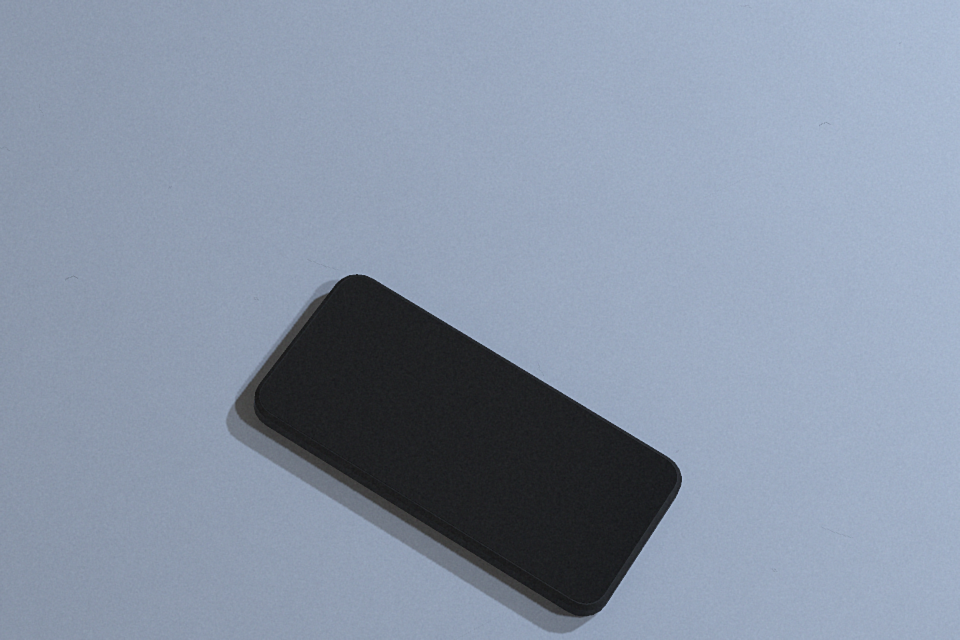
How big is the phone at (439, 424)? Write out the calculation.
Actual size ≈ 14.1 cm
Edges: (296, 335), (641, 549)
Apparent size = √((641 − 296)² + (549 − 335)²) = 406 px
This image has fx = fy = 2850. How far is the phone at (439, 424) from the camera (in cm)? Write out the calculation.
Depth = focal length × actual size ÷ apparent size = 2850 × 14.1 ÷ 406 = 99.0 cm
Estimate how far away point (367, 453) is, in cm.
97.3
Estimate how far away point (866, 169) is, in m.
1.067
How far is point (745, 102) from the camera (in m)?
1.075
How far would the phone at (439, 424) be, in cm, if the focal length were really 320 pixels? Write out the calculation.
Depth = focal length × actual size ÷ apparent size = 320 × 14.1 ÷ 406 = 11.1 cm
